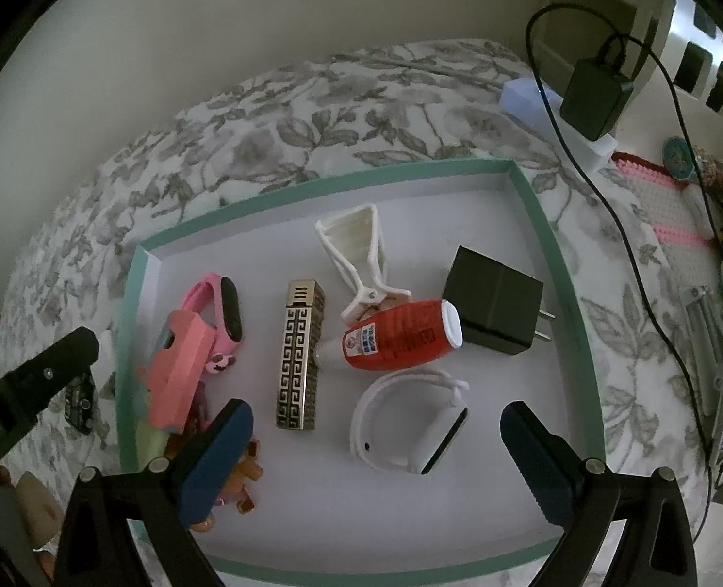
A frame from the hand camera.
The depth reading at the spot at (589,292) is 6 inches.
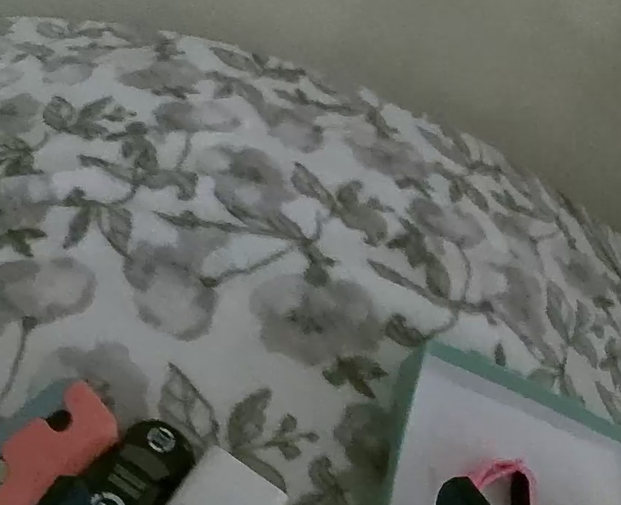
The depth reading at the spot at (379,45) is 17 inches.
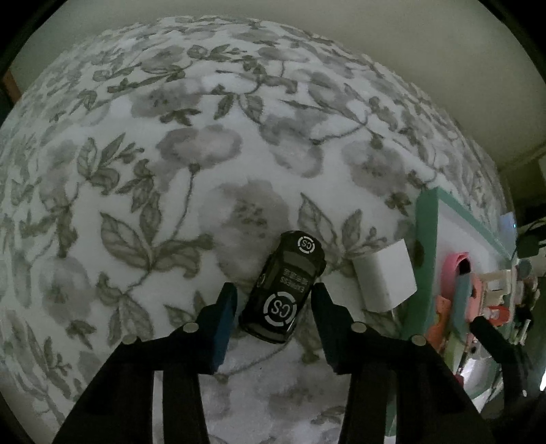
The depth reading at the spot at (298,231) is 5 inches.
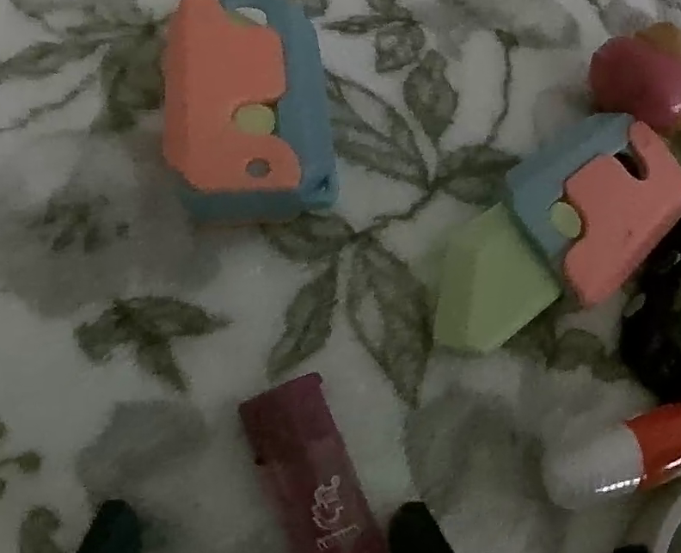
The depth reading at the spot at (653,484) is 4 inches.
